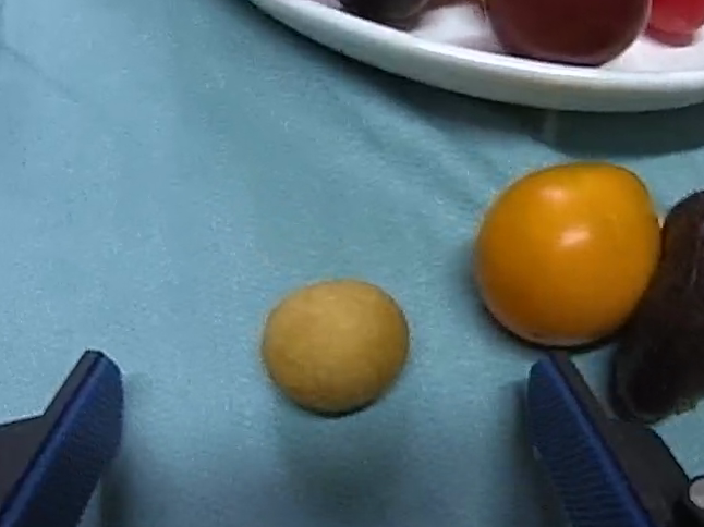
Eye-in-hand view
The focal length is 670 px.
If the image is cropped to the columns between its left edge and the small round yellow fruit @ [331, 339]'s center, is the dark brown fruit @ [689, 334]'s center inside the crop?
no
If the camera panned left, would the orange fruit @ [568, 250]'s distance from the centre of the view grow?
yes
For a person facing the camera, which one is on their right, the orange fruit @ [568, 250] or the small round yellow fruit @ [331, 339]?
the small round yellow fruit
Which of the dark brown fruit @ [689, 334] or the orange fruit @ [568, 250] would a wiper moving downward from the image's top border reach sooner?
the orange fruit
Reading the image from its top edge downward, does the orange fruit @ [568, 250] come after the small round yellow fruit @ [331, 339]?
no
